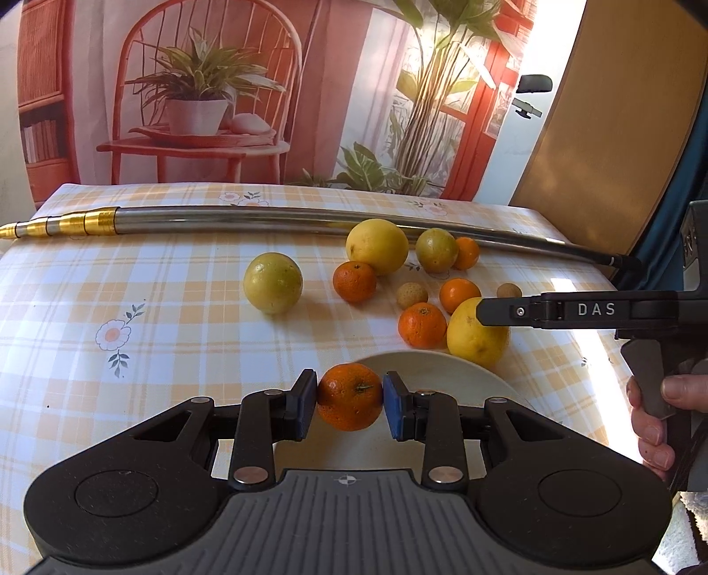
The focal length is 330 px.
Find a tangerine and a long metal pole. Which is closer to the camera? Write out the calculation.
Tangerine: pixel (349, 398), depth ≈ 13.5 cm
Long metal pole: pixel (288, 219), depth ≈ 33.4 cm
Compare the depths: 13.5 < 33.4
Answer: tangerine
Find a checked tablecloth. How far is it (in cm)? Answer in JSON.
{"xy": [155, 310], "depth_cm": 23.5}
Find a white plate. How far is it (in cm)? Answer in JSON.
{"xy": [447, 369], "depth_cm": 22.6}
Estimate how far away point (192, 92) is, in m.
0.547
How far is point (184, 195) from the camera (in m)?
0.376
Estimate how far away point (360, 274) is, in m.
0.278
